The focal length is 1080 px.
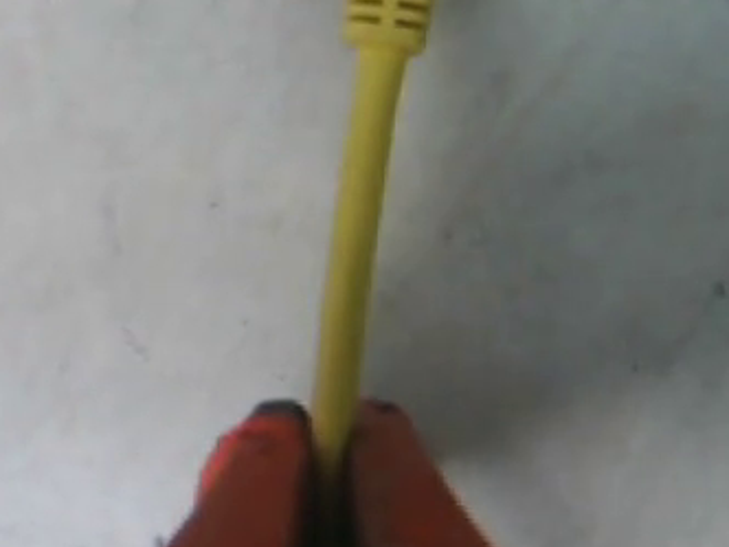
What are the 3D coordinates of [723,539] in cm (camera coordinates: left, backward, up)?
(-4.3, -13.7, -3.2)

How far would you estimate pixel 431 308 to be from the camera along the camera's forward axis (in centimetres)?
13.5

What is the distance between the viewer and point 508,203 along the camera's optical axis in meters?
0.13

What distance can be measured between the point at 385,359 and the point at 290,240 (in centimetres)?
1.9

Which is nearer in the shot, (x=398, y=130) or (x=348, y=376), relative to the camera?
(x=348, y=376)

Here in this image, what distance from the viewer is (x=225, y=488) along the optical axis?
96 millimetres

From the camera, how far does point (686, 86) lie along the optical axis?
0.425 feet

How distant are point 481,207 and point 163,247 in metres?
0.04

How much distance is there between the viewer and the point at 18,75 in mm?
134

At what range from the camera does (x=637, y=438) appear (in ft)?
0.45

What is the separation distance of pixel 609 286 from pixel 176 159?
0.06 m

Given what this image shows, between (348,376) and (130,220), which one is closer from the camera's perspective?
(348,376)

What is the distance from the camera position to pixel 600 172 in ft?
0.43

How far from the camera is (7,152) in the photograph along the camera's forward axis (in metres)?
0.14

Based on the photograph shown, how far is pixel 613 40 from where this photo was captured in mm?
129

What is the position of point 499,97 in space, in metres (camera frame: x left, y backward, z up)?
(-0.016, -0.131, 0.021)

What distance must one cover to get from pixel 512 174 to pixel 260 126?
32 millimetres

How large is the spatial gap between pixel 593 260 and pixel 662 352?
14 mm

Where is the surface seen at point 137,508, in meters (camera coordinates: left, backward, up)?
(0.029, -0.141, -0.030)

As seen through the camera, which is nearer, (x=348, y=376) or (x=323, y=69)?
(x=348, y=376)
